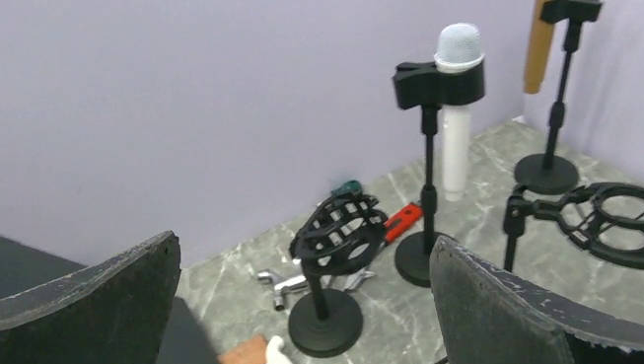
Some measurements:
[request] What depth would a depth sensor at the camera report for the surface at (622, 118)? No need to be exact.
[reply] Roughly 0.77m.
[request] Report the depth value at the surface at (14, 347). No need to be exact.
[reply] Roughly 0.07m.
[request] The surface at (393, 120) and the surface at (193, 96): which one is nearer to the camera?
[reply] The surface at (193, 96).
[request] Which is closest to the camera between the surface at (601, 280) and the surface at (318, 122)?
[reply] The surface at (601, 280).
[request] Find the distance between the surface at (214, 1) and the camera. No need to be exact.
[reply] Roughly 0.57m.
